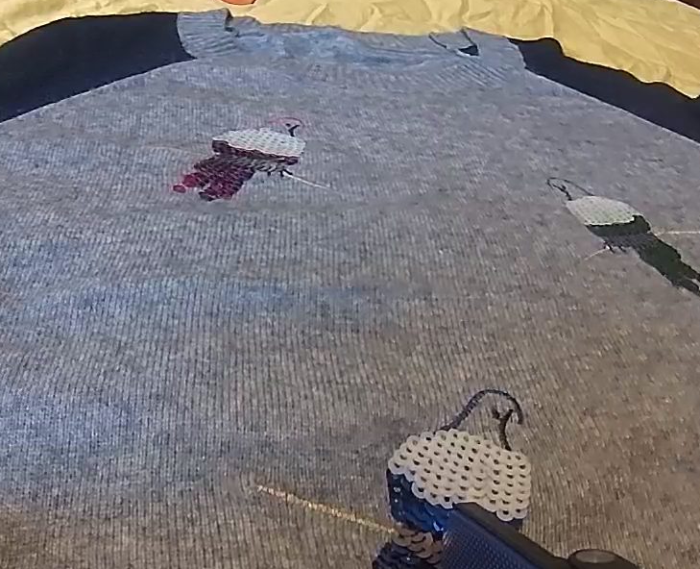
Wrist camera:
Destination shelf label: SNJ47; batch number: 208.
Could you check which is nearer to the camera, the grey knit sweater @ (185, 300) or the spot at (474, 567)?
The spot at (474, 567)

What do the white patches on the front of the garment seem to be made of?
Sequins

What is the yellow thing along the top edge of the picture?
Wrinkled yellow fabric

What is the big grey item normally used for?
Wearing to keep warm

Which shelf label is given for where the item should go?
The item should go to the shelf labelled SNJ47.

